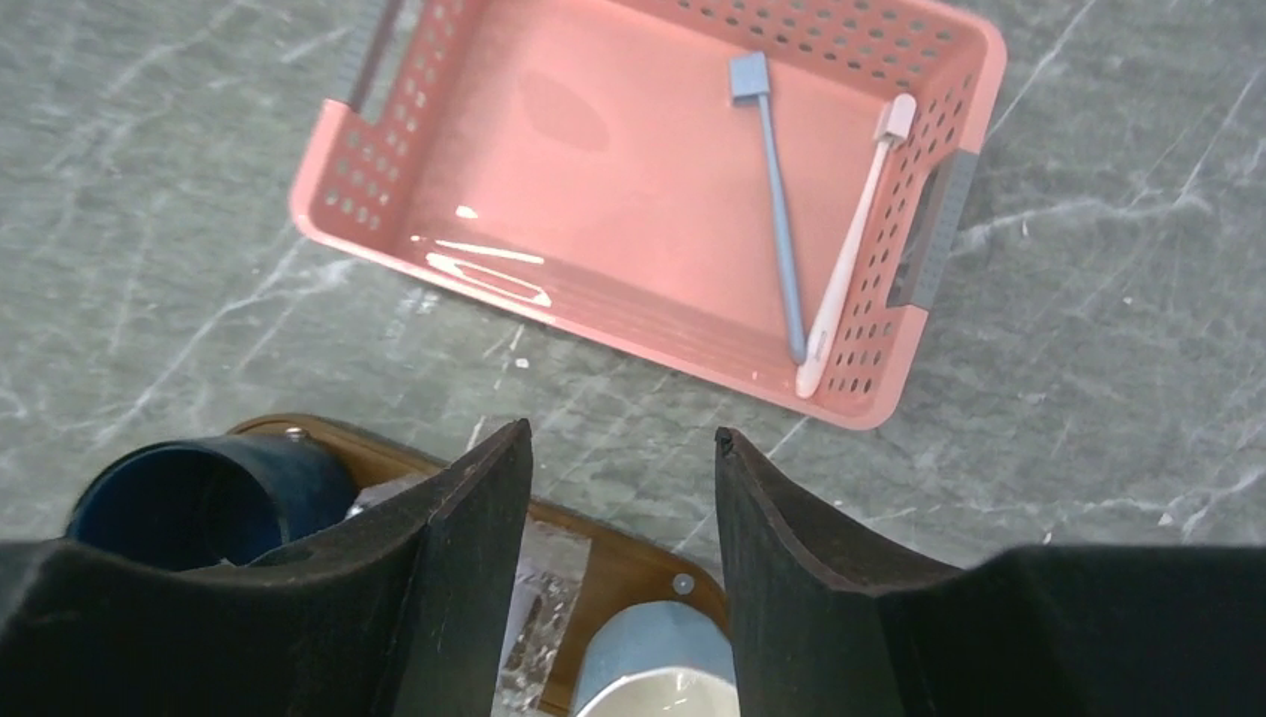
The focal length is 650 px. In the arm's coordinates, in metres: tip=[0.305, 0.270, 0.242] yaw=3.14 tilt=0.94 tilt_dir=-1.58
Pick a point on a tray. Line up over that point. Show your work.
Tray: at (635, 553)
Spot straight below the gripper: (635, 415)
Offset right in the image ~ 0.000 m
Offset up in the image ~ -0.074 m
Image right, in the arm's axes = (cos(yaw), sin(yaw)) = (cos(3.14), sin(3.14)) = (-1.000, 0.002)
Image up, in the arm's axes = (-sin(yaw), cos(yaw)) = (-0.002, -1.000)
Move = offset right * image right + offset up * image up = 0.000 * (-1.000, 0.002) + (-0.074) * (-0.002, -1.000) = (0.000, 0.074) m
New position = tip + move = (0.305, 0.270) + (0.000, 0.074) = (0.305, 0.344) m
Distance to move = sqrt(0.000**2 + 0.074**2) = 0.074 m
Lined up before the move (within 0.02 m)? 0.074 >= 0.02, so no
